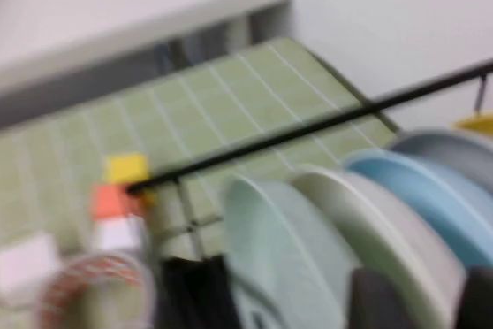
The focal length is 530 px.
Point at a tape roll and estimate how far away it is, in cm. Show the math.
Pixel: (87, 270)
Endpoints: (35, 307), (155, 307)
Size in pixels = 155 − 35 = 120 px
True size ≈ 9.0 cm
Depth = focal length × true size ÷ size in pixels = 530 × 9.0 ÷ 120 = 39.8 cm
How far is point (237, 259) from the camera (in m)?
0.318
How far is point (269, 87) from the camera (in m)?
0.584
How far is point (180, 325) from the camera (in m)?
0.377
